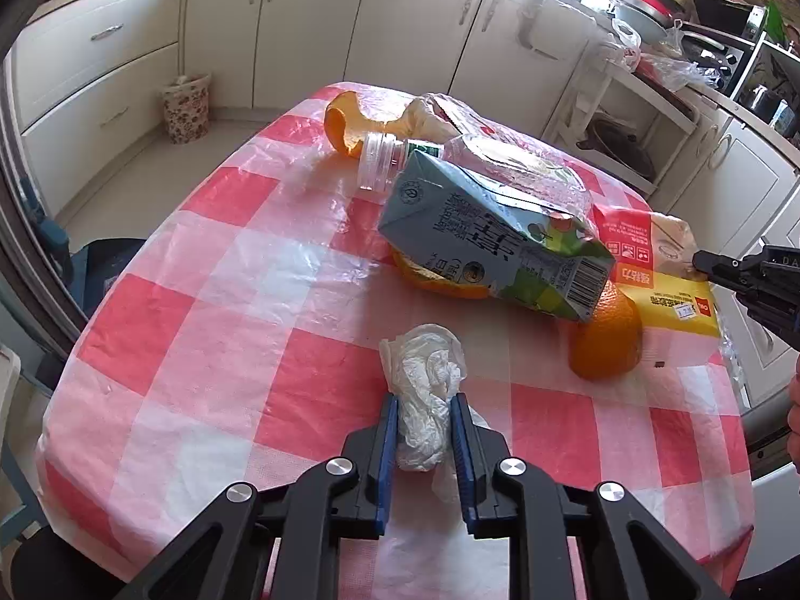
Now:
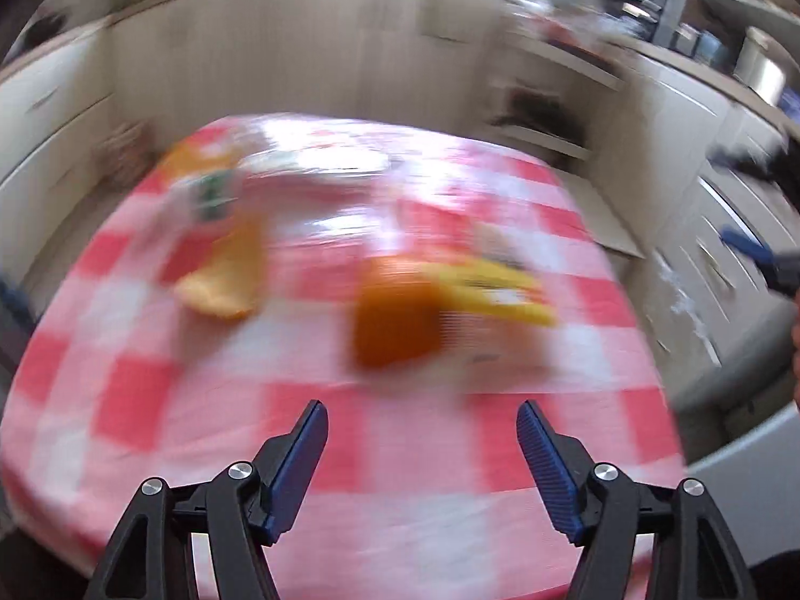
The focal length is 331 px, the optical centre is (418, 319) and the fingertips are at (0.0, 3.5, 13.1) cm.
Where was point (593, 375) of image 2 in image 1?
[707, 401]
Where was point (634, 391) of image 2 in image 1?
[727, 417]
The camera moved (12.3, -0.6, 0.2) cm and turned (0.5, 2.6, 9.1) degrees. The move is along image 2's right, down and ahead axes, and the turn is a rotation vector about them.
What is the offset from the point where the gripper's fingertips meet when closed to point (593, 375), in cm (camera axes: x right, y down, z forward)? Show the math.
Same point in image 1: (707, 401)
Lens distortion: too large to triangulate
Depth by eye ~ 20.1 cm
Right of the camera ~ 11.9 cm
Down from the camera ~ 3.8 cm
Offset = (right, down, depth) - fingertips = (11.9, 3.8, 20.1) - (0.0, 3.5, 13.1) = (11.9, 0.3, 7.0) cm
Between the fingers? no
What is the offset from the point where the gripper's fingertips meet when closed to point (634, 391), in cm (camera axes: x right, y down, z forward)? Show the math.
Same point in image 1: (727, 417)
Lens distortion: too large to triangulate
Depth by eye ~ 19.6 cm
Right of the camera ~ 15.4 cm
Down from the camera ~ 5.1 cm
Offset = (right, down, depth) - fingertips = (15.4, 5.1, 19.6) - (0.0, 3.5, 13.1) = (15.4, 1.6, 6.5) cm
Between the fingers? no
